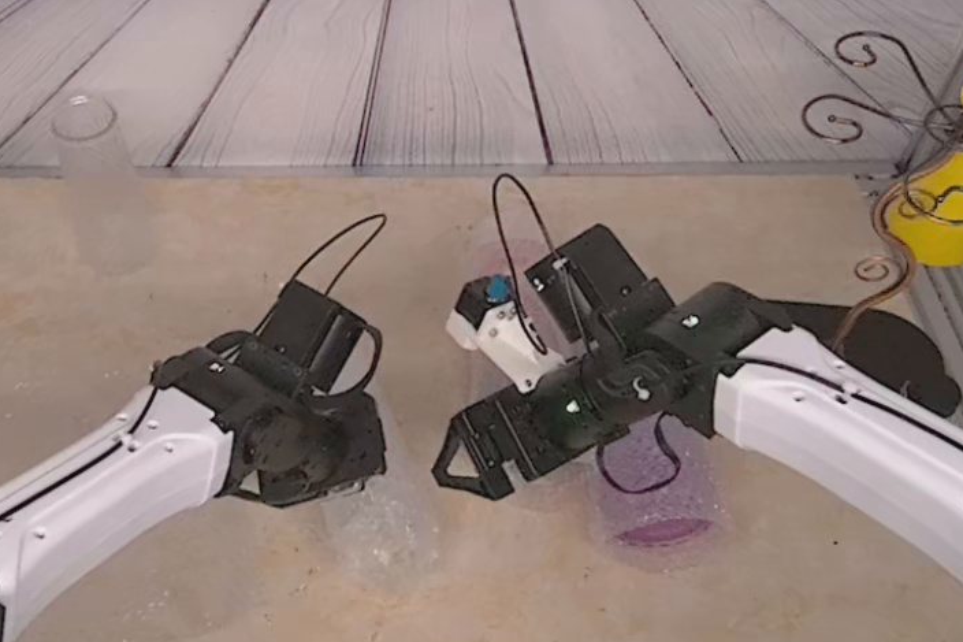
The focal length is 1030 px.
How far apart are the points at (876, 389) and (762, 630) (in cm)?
42.7
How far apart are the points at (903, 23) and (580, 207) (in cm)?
39.6
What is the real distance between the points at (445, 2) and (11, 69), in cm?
49.3
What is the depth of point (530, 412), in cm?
73.1
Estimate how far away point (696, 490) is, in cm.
85.4
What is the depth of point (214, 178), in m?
1.249
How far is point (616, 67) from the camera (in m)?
1.170
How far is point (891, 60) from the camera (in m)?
1.165
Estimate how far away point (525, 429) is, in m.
0.723
